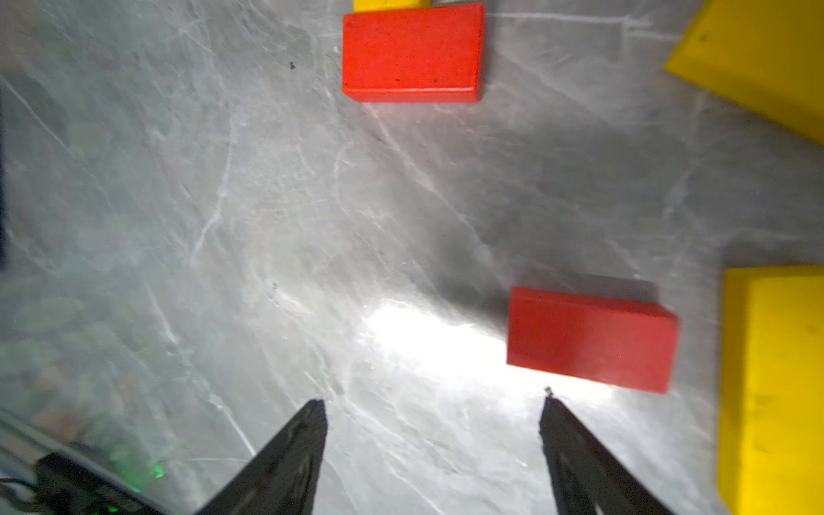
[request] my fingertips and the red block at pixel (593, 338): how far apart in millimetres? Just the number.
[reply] 73
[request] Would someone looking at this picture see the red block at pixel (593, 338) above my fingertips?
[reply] yes
